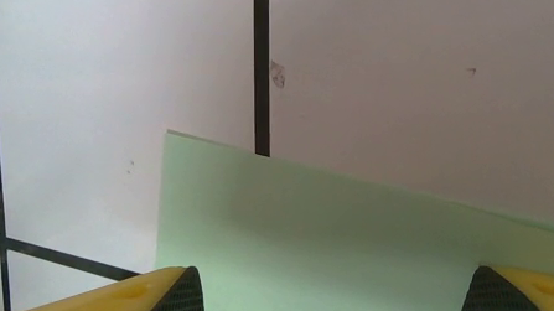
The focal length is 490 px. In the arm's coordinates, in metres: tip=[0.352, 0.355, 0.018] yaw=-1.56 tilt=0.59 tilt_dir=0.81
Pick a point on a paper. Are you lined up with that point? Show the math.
Paper: pixel (345, 278)
Where the gripper would land: (362, 272)
Error right in the image ≈ -0.004 m
Error up in the image ≈ -0.002 m
Image right, in the arm's axes = (cos(yaw), sin(yaw)) = (cos(-1.56), sin(-1.56)) = (0.011, -1.000)
Image up, in the arm's axes = (-sin(yaw), cos(yaw)) = (1.000, 0.011)
Move = error right × image right + error up × image up = -0.004 × (0.011, -1.000) + (-0.002) × (1.000, 0.011) = (-0.002, 0.004) m
New position = tip + move = (0.352, 0.355) + (-0.002, 0.004) = (0.350, 0.359) m
Length of the move = √((-0.002)² + 0.004²) = 0.004 m
Lined up (within 0.02 m)? 0.004 < 0.02, so yes
